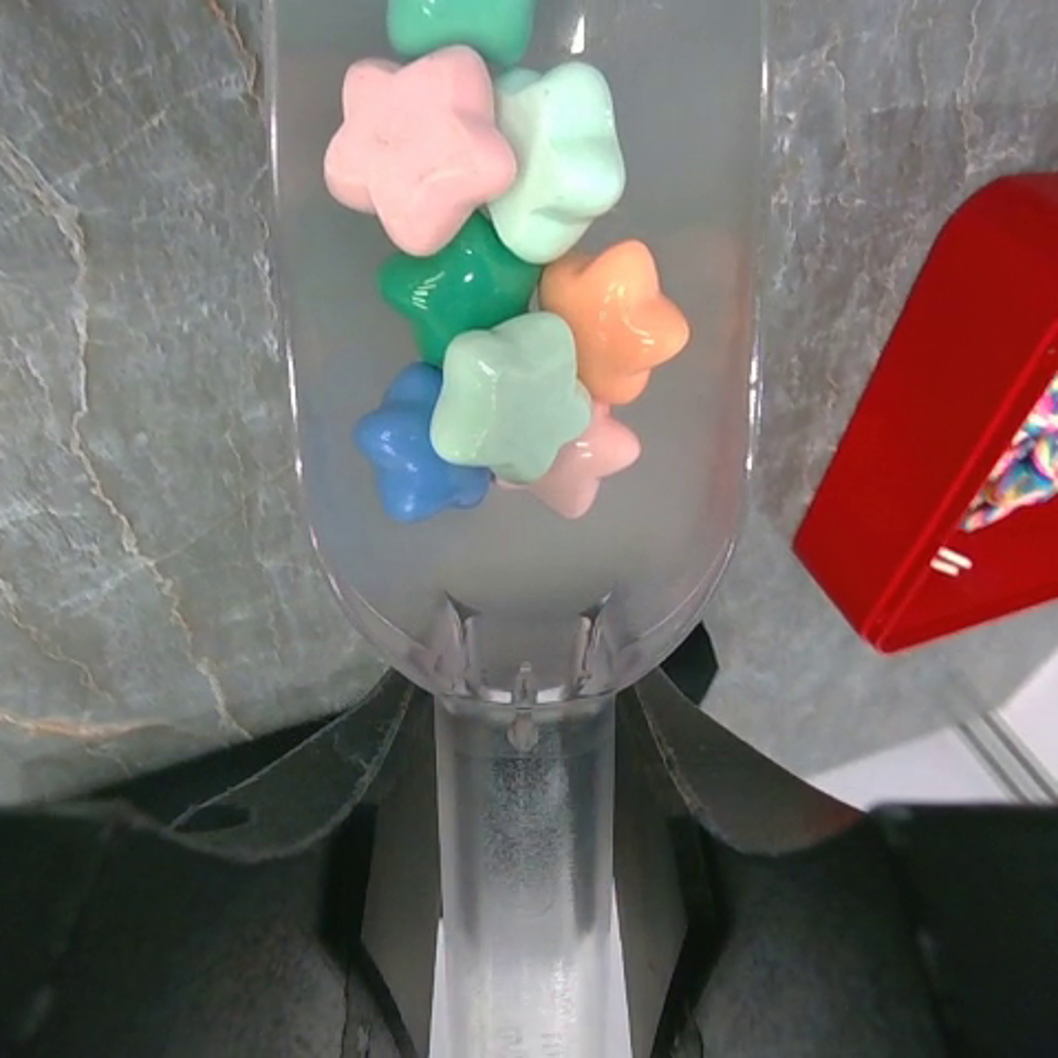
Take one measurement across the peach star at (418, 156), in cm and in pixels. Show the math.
Physical span ~ 1.9 cm
Edge pixels: (404, 67), (433, 252)
Span in pixels = sqrt((433 - 404)**2 + (252 - 67)**2) = 187 px
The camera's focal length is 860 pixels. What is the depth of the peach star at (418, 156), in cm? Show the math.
Distance = focal length * physical span / span in pixels = 860 * 1.9 / 187 = 8.7 cm
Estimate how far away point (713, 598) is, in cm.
39.5
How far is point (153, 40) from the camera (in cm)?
15.9
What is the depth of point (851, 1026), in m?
0.039
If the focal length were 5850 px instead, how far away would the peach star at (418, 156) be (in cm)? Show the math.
Distance = focal length * physical span / span in pixels = 5850 * 1.9 / 187 = 59.4 cm
